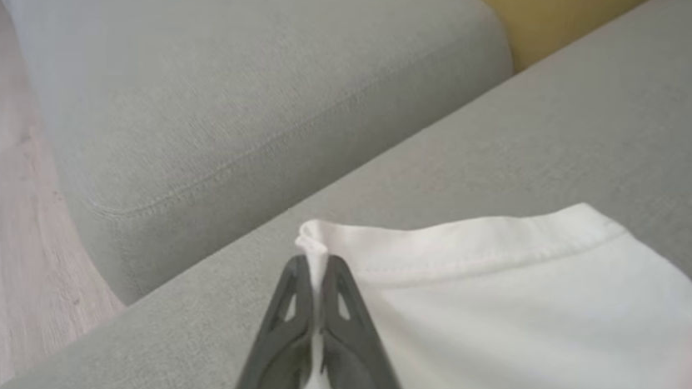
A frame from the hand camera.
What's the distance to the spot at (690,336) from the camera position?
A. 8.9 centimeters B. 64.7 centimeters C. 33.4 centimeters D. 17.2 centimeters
D

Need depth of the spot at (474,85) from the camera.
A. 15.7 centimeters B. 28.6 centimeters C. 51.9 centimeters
C

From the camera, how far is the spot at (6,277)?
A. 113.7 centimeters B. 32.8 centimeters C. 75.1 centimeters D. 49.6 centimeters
C

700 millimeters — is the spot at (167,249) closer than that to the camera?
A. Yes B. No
A

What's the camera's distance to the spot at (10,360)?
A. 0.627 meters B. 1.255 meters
A

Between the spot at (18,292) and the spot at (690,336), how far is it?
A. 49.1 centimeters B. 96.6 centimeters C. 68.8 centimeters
B

